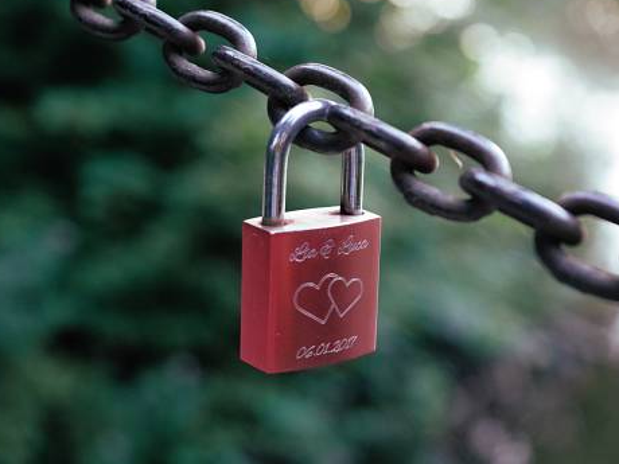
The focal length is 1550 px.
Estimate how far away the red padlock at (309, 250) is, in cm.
38.0
